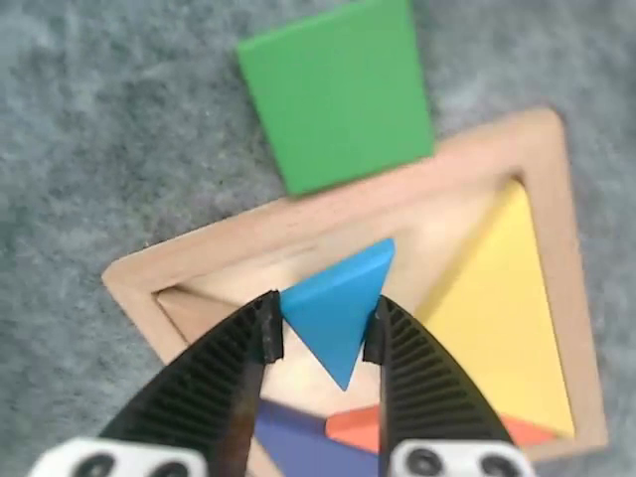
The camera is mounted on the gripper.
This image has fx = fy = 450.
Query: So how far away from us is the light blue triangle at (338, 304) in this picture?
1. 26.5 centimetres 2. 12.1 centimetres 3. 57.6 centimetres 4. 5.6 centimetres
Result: 2. 12.1 centimetres
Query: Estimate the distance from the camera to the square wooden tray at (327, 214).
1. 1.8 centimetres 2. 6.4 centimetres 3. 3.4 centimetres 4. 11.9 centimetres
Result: 4. 11.9 centimetres
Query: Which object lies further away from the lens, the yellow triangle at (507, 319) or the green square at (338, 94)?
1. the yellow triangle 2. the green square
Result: 1. the yellow triangle
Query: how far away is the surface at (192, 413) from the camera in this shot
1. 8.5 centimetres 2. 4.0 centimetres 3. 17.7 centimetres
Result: 1. 8.5 centimetres
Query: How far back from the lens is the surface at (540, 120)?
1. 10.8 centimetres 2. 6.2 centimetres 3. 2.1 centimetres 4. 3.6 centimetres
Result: 1. 10.8 centimetres
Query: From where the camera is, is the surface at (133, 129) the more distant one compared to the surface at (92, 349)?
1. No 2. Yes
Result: 1. No
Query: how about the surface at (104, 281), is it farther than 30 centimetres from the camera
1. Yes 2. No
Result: 2. No
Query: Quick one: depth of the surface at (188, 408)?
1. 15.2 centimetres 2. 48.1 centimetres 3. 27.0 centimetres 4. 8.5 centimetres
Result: 4. 8.5 centimetres
